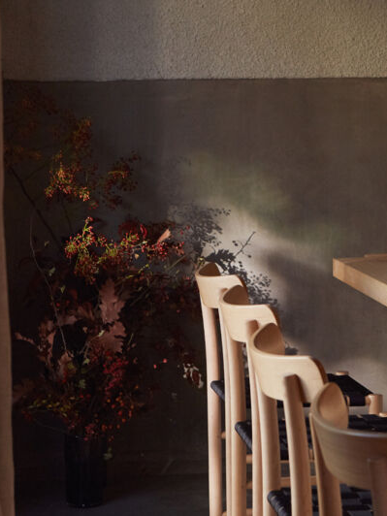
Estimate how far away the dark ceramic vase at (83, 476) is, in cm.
366.2
